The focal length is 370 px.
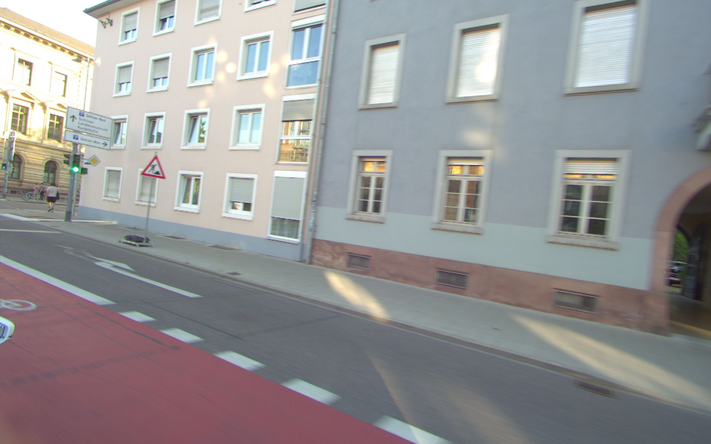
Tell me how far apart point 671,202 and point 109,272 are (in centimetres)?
1179

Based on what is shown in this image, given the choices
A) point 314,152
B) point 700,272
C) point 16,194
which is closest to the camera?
point 314,152

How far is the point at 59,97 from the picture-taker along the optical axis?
40247 mm

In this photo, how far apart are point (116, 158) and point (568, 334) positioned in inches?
837

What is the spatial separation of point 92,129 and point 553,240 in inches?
787

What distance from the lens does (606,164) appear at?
828 cm

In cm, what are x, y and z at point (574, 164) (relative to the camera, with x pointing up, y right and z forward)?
(154, 514, 863)

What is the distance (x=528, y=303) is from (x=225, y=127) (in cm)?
1274

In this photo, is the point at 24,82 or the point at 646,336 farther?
the point at 24,82

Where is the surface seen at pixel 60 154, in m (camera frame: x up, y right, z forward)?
(8.35, -33.06, 40.79)

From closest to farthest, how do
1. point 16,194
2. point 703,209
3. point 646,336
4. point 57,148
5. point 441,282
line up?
1. point 646,336
2. point 441,282
3. point 703,209
4. point 16,194
5. point 57,148

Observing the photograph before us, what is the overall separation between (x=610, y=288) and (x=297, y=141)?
11138mm

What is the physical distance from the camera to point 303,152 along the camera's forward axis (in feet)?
42.7

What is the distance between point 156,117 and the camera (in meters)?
17.5

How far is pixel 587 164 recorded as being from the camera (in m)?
8.48

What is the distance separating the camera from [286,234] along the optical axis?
13.4 metres

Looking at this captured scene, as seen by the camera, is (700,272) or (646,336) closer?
(646,336)

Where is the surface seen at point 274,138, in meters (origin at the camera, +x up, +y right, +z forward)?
(3.34, -3.08, 13.57)

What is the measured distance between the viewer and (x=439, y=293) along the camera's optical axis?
9.68 m

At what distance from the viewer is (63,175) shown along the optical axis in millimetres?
40711

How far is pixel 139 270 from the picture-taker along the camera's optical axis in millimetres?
8497

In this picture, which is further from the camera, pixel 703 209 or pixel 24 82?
pixel 24 82

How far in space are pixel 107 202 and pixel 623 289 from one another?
22.3 m
